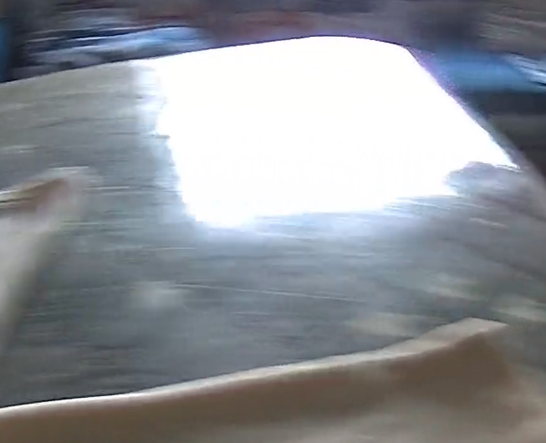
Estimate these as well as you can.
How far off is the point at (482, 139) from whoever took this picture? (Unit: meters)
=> 0.435
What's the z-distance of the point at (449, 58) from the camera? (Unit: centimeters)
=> 188.4
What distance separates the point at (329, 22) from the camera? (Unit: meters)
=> 1.987
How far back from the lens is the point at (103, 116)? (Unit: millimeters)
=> 519
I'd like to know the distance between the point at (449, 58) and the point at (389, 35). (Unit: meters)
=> 0.233
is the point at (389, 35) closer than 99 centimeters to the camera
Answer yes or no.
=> no
